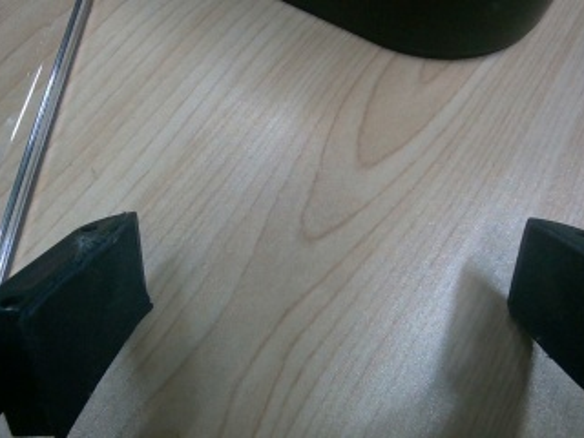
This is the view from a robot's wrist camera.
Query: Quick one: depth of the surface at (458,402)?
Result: The surface at (458,402) sits 8.7 centimeters from the camera.
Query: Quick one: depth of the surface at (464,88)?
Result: The surface at (464,88) sits 12.6 centimeters from the camera.
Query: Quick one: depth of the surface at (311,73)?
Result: The surface at (311,73) sits 12.8 centimeters from the camera.
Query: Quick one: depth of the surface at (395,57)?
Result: The surface at (395,57) sits 13.2 centimeters from the camera.
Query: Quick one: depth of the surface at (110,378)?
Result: The surface at (110,378) sits 8.8 centimeters from the camera.
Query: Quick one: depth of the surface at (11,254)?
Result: The surface at (11,254) sits 10.1 centimeters from the camera.
